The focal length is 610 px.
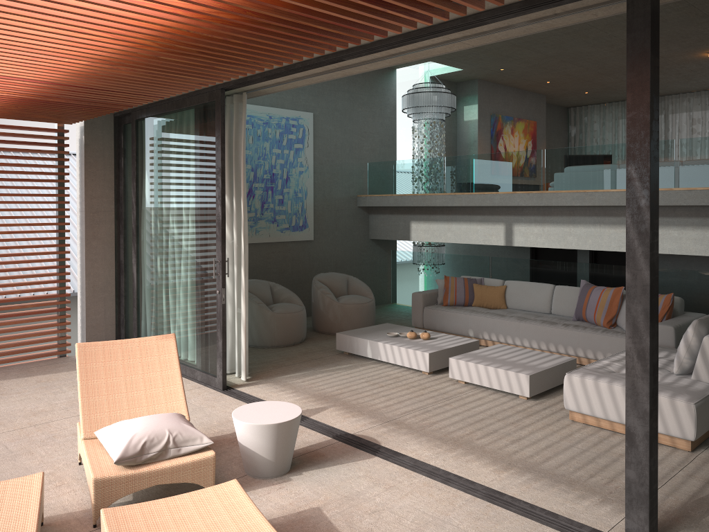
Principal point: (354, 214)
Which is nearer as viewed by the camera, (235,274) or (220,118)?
(220,118)

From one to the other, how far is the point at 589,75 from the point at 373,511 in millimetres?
10364

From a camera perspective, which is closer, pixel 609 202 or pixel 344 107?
pixel 609 202

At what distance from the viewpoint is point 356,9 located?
3074mm

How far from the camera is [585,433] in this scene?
477 cm

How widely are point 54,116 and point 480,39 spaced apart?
15.5 ft

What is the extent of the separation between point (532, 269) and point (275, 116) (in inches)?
177

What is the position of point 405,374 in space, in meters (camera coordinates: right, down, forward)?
(0.54, 1.69, 6.46)

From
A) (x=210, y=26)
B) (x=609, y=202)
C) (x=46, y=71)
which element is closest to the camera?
(x=210, y=26)

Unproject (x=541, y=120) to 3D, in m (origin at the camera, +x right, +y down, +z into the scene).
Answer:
(4.23, -2.12, 13.87)

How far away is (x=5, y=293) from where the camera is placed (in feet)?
22.6

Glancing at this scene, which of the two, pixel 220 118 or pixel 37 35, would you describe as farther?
pixel 220 118

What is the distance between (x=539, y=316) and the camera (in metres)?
7.61

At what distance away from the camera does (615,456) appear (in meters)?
4.32

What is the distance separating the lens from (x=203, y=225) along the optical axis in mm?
6148

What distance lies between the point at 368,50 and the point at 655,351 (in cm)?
274

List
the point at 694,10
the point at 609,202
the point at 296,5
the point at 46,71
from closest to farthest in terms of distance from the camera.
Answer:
the point at 296,5 < the point at 46,71 < the point at 609,202 < the point at 694,10

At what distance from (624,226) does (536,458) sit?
13.7 ft

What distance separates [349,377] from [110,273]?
135 inches

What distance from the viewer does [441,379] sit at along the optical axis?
6247mm

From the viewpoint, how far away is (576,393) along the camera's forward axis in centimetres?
494

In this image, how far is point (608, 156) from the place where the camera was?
762 cm

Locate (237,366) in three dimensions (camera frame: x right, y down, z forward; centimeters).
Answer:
(-121, 157, 632)
